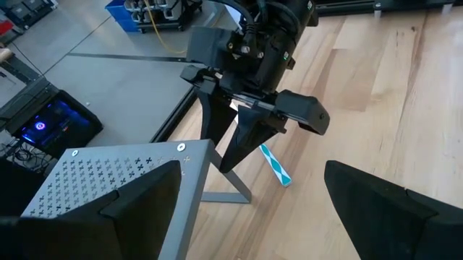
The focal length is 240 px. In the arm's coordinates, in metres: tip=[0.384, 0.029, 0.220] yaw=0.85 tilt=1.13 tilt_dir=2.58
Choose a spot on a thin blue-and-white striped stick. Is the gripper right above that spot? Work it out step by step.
Thin blue-and-white striped stick: at (275, 165)
Spot straight below the gripper: below the image
Gap right in the image ~ -0.015 m
Gap up in the image ~ 0.145 m
Image right, in the arm's axes = (cos(yaw), sin(yaw)) = (cos(0.85), sin(0.85)) = (0.660, 0.751)
Image up, in the arm's axes = (-sin(yaw), cos(yaw)) = (-0.751, 0.660)
Move = gap right * image right + gap up * image up = -0.015 * (0.660, 0.751) + 0.145 * (-0.751, 0.660) = (-0.119, 0.084) m
New position = tip + move = (0.384, 0.029) + (-0.119, 0.084) = (0.265, 0.113) m
Length of the move = sqrt((-0.119)**2 + 0.084**2) = 0.146 m
Lined up (within 0.02 m)? 0.146 >= 0.02, so no
